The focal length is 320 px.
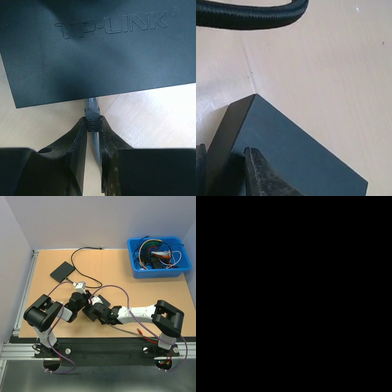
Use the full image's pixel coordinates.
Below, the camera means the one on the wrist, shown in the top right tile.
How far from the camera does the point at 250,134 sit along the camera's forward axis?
15.2cm

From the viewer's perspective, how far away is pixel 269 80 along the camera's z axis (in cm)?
20.3

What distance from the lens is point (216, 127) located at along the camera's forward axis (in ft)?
0.549

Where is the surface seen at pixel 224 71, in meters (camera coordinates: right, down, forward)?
(-0.040, -0.015, 0.180)

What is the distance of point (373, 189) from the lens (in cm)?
25.1

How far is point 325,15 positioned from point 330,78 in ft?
0.166

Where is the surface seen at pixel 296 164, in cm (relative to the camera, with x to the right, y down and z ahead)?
(0.1, 3.4, 16.7)

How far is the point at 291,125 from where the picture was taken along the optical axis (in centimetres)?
17.1

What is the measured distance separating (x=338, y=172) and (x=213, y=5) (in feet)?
0.437

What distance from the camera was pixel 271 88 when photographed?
0.203m

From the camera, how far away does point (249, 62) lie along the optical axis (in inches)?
7.68

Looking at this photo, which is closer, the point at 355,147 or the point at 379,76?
the point at 355,147

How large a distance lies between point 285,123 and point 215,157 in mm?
41

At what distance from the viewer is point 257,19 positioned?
0.091 meters

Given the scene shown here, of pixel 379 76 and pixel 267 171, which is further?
pixel 379 76

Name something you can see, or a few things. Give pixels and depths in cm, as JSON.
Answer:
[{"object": "switch", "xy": [301, 155], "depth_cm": 17.1}]

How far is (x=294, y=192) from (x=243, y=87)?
0.106 m

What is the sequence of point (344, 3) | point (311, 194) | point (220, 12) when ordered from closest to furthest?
point (220, 12) < point (311, 194) < point (344, 3)
